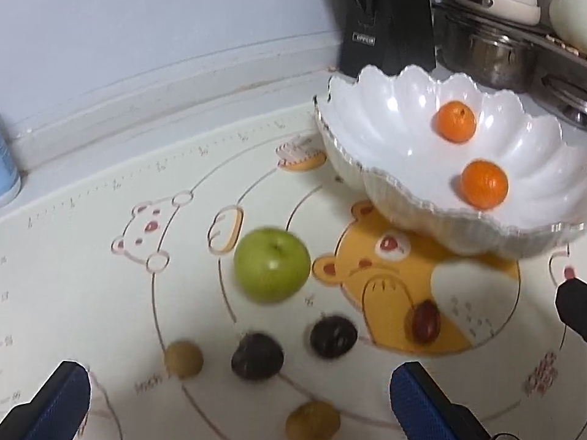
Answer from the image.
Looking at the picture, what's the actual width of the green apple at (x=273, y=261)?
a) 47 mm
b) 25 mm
a

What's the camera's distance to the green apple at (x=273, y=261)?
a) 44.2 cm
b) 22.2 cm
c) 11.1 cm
b

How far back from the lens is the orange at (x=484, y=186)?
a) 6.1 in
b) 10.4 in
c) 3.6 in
b

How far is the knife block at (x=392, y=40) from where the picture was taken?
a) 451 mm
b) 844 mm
a

